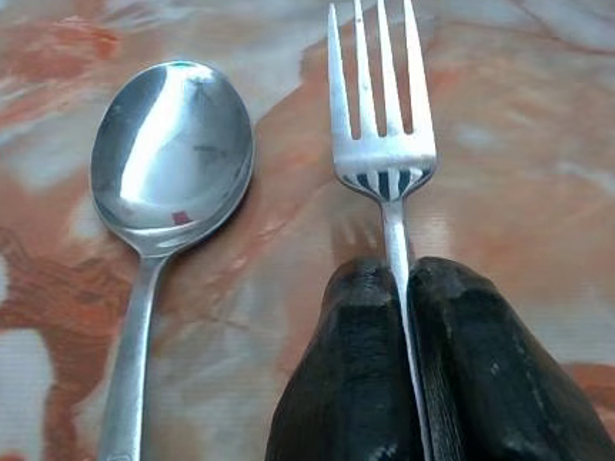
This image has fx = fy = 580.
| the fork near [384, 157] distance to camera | 13 cm |
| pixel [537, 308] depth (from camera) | 12 cm |
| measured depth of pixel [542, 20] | 22 cm |
